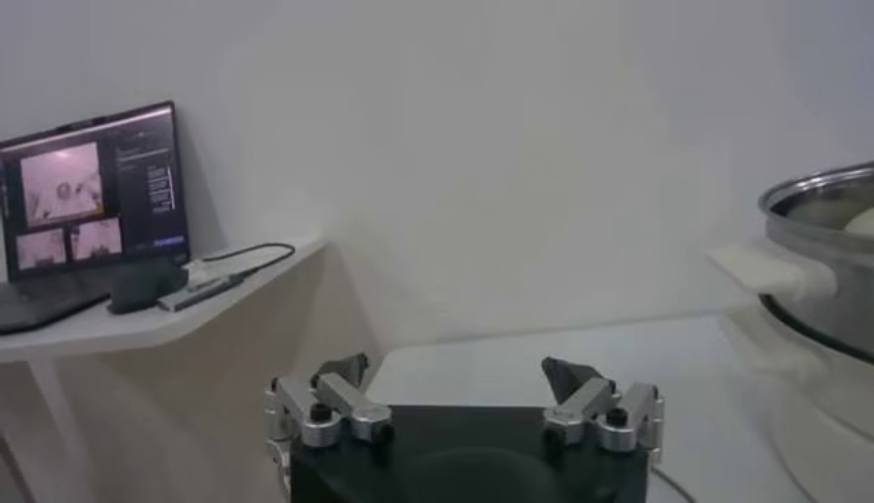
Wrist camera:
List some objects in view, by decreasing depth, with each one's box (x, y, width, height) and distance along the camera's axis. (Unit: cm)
- black laptop: [0, 103, 190, 231], 75.5 cm
- black computer mouse: [108, 260, 80, 54], 47.2 cm
- white electric pot: [759, 163, 115, 201], 37.6 cm

